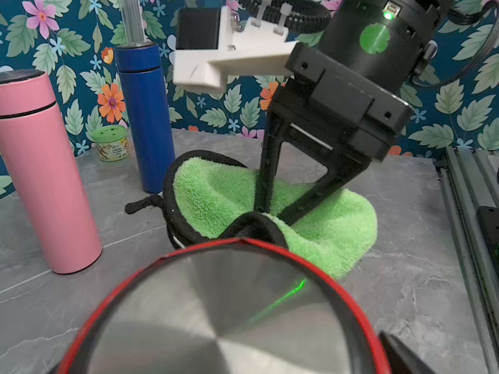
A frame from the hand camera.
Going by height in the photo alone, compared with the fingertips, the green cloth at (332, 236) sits higher.
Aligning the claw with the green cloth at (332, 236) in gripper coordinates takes 0.052 meters to the right and 0.026 meters down.
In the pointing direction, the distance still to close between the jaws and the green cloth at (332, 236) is 0.087 meters.
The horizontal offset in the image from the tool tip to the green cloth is 0.052 meters to the right.
